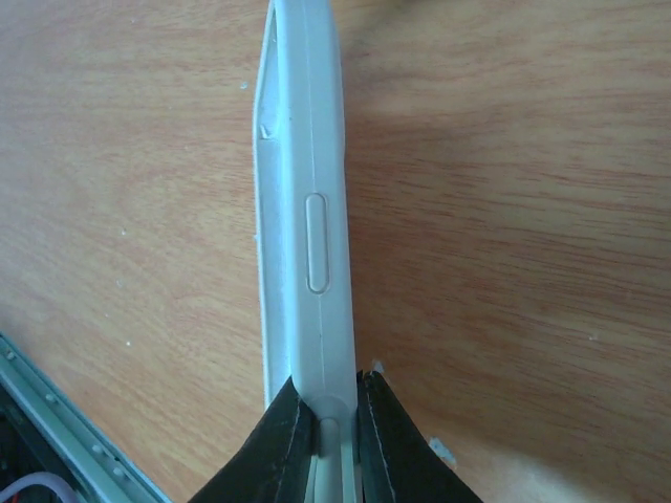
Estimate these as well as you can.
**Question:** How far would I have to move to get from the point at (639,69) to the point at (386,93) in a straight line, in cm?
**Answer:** Around 6.3 centimeters, point to point.

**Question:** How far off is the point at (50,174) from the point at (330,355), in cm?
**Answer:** About 29.7 centimeters.

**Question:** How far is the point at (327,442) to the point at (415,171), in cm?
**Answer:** Around 7.8 centimeters, point to point.

